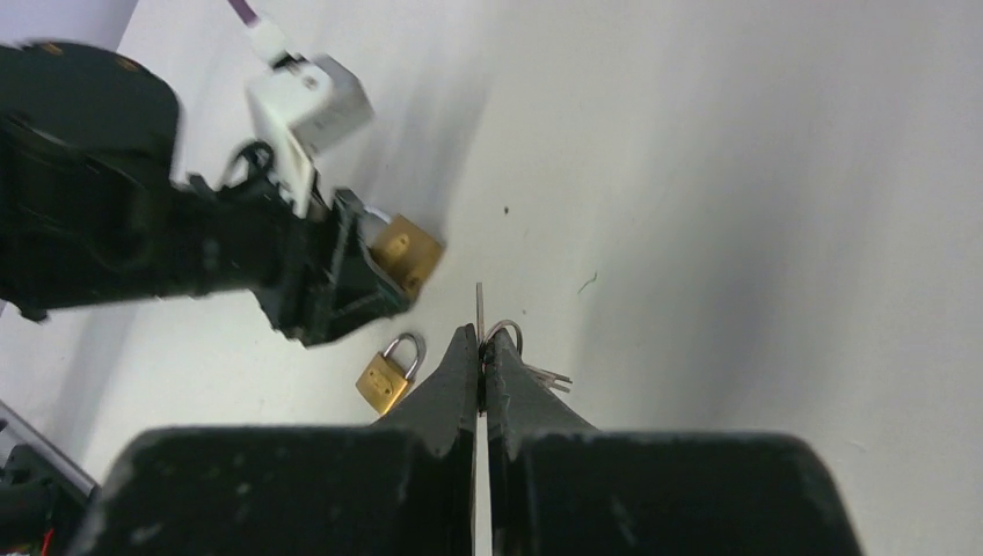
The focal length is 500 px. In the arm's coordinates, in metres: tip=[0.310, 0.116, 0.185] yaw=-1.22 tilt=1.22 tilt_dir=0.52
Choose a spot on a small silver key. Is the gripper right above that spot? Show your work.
Small silver key: at (478, 301)
Going straight down, the gripper lands at: (608, 384)
Error right in the picture ≈ -0.088 m
Error up in the picture ≈ 0.061 m
Picture right, in the arm's axes = (cos(yaw), sin(yaw)) = (cos(-1.22), sin(-1.22)) = (0.344, -0.939)
Picture up, in the arm's axes = (-sin(yaw), cos(yaw)) = (0.939, 0.344)
Move = error right × picture right + error up × picture up = -0.088 × (0.344, -0.939) + 0.061 × (0.939, 0.344) = (0.027, 0.104) m
Target = tip + move = (0.310, 0.116) + (0.027, 0.104) = (0.337, 0.220) m
Length of the move = √(0.027² + 0.104²) = 0.107 m
Lined up (within 0.02 m)? 0.107 ≥ 0.02, so no
